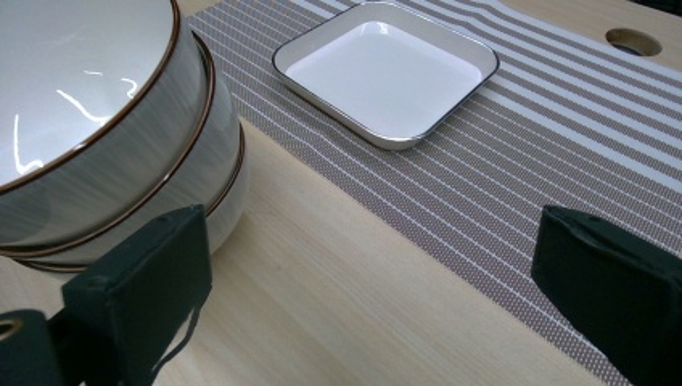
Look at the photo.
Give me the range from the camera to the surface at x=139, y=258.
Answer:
64mm
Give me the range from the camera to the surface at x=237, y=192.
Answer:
170mm
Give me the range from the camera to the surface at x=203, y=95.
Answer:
132mm
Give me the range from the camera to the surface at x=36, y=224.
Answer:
111mm
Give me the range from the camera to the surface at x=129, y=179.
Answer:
114mm
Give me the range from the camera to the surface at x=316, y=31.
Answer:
316mm
